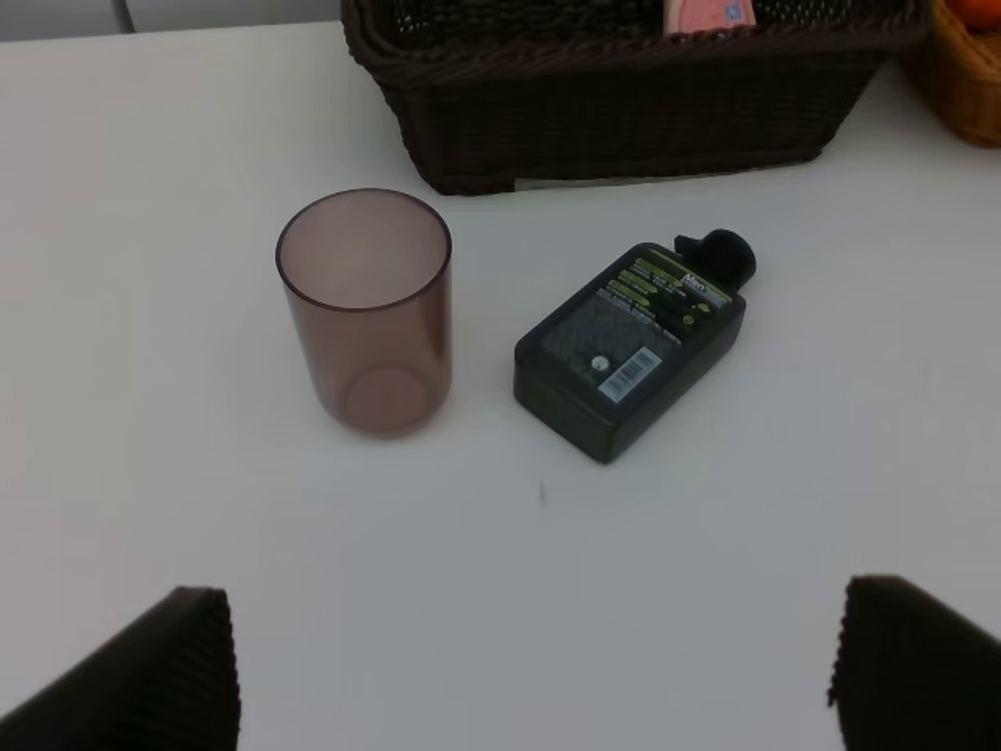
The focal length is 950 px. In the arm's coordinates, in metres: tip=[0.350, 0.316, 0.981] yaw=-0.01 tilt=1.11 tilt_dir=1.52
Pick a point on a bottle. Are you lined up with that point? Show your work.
Bottle: at (631, 346)
Where the gripper would land if lowered vertically: below the picture
Offset right in the picture ≈ 0.071 m
Offset up in the picture ≈ 0.235 m
Picture right, in the arm's axes = (cos(yaw), sin(yaw)) = (cos(-0.01), sin(-0.01)) = (1.000, -0.010)
Picture up, in the arm's axes = (-sin(yaw), cos(yaw)) = (0.010, 1.000)
Move = offset right × picture right + offset up × picture up = 0.071 × (1.000, -0.010) + 0.235 × (0.010, 1.000) = (0.073, 0.234) m
Goal = tip + move = (0.350, 0.316) + (0.073, 0.234) = (0.423, 0.550) m
Length of the move = √(0.073² + 0.234²) = 0.245 m
Lined up (within 0.02 m)? 0.245 ≥ 0.02, so no
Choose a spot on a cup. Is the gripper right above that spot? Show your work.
Cup: at (366, 312)
Where the gripper would land if lowered vertically: below the picture
Offset right in the picture ≈ -0.044 m
Offset up in the picture ≈ 0.196 m
Picture right, in the arm's axes = (cos(yaw), sin(yaw)) = (cos(-0.01), sin(-0.01)) = (1.000, -0.010)
Picture up, in the arm's axes = (-sin(yaw), cos(yaw)) = (0.010, 1.000)
Move = offset right × picture right + offset up × picture up = -0.044 × (1.000, -0.010) + 0.196 × (0.010, 1.000) = (-0.042, 0.196) m
Goal = tip + move = (0.350, 0.316) + (-0.042, 0.196) = (0.308, 0.512) m
Length of the move = √((-0.042)² + 0.196²) = 0.200 m
Lined up (within 0.02 m)? 0.200 ≥ 0.02, so no
